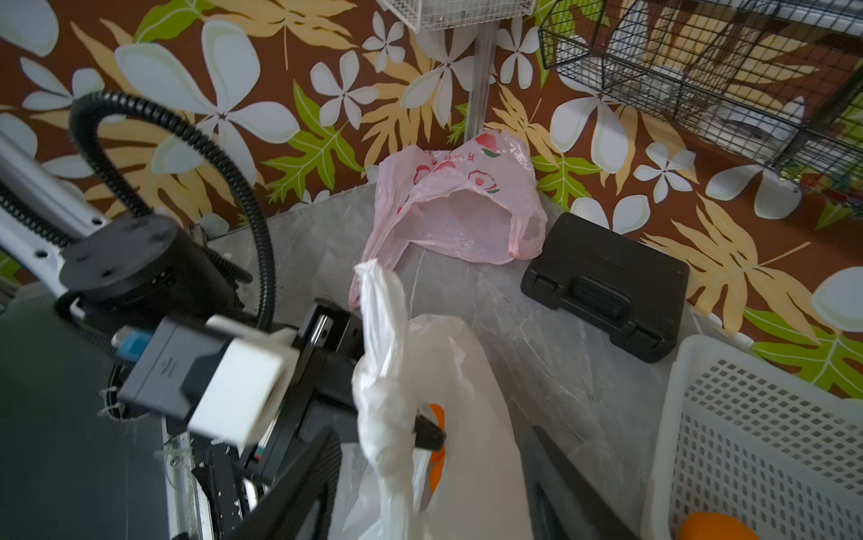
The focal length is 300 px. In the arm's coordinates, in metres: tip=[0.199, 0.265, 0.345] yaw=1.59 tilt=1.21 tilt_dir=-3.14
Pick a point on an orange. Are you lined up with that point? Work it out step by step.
Orange: at (714, 524)
Going straight down, the gripper lands at: (418, 532)
Error right in the image ≈ 0.311 m
Error up in the image ≈ 0.006 m
Image right, in the arm's axes = (cos(yaw), sin(yaw)) = (cos(1.59), sin(1.59)) = (-0.019, 1.000)
Image up, in the arm's axes = (-sin(yaw), cos(yaw)) = (-1.000, -0.019)
Move = error right × image right + error up × image up = 0.311 × (-0.019, 1.000) + 0.006 × (-1.000, -0.019) = (-0.012, 0.311) m
New position = tip + move = (0.199, 0.265) + (-0.012, 0.311) = (0.187, 0.576) m
Distance to move = √((-0.012)² + 0.311²) = 0.311 m
Lined up (within 0.02 m)? 0.311 ≥ 0.02, so no
